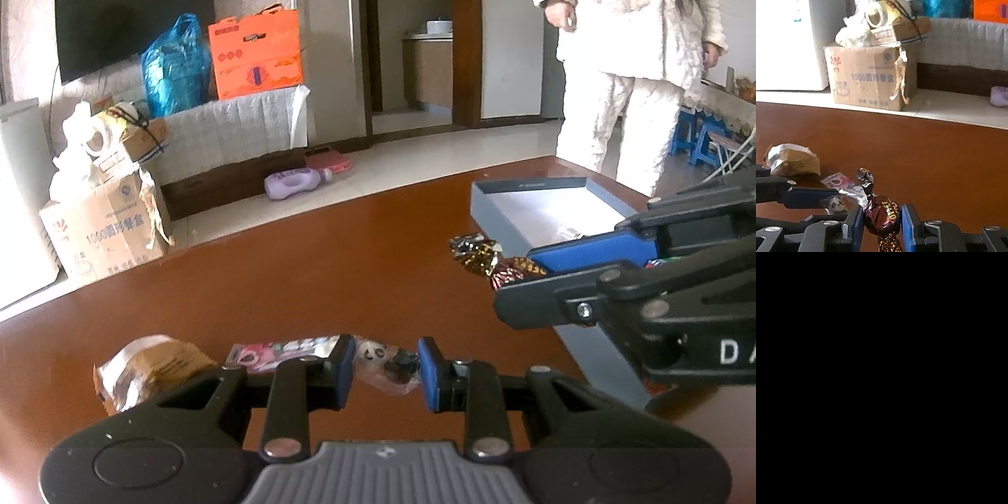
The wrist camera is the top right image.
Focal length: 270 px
which is deeper the surface at (x=969, y=81) or the surface at (x=823, y=176) -> The surface at (x=969, y=81)
which is deeper the surface at (x=777, y=193) or the surface at (x=984, y=113) -> The surface at (x=984, y=113)
which is deeper the surface at (x=952, y=124) or the surface at (x=939, y=181) -> The surface at (x=952, y=124)
What depth would a depth sensor at the camera report for the surface at (x=974, y=117)? No need to be exact. -> 141 centimeters
Tell me how far it is between the surface at (x=823, y=176) and the surface at (x=969, y=81). No need to be exact. -> 153 centimeters
How far would I have to move to get from the surface at (x=777, y=193) to the surface at (x=939, y=181) in a straight line? No need to be exact. -> 21 centimeters
